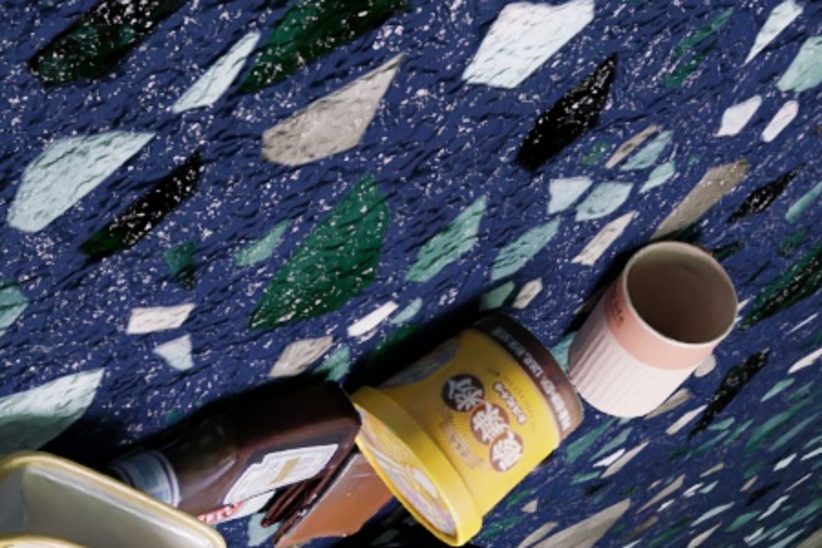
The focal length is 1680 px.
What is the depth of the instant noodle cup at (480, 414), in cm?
107.2
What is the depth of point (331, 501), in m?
1.181
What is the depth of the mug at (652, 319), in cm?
117.1
